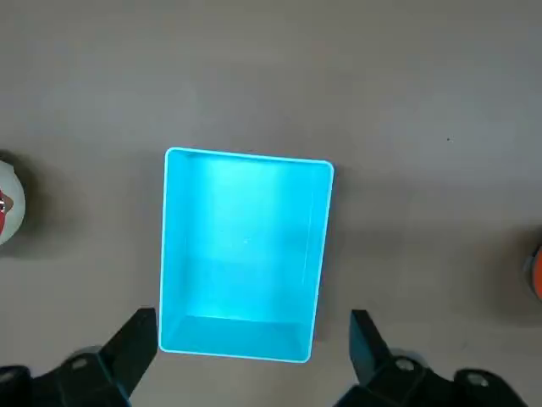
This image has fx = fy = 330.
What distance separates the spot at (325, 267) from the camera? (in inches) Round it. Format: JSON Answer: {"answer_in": 24}
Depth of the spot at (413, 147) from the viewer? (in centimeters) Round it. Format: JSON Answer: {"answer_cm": 57}
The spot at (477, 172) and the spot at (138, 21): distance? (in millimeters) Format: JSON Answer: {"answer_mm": 631}
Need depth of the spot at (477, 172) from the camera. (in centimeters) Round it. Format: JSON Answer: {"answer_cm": 58}
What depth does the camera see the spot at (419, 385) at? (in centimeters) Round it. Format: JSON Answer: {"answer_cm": 9}
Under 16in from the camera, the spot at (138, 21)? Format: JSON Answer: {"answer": false}
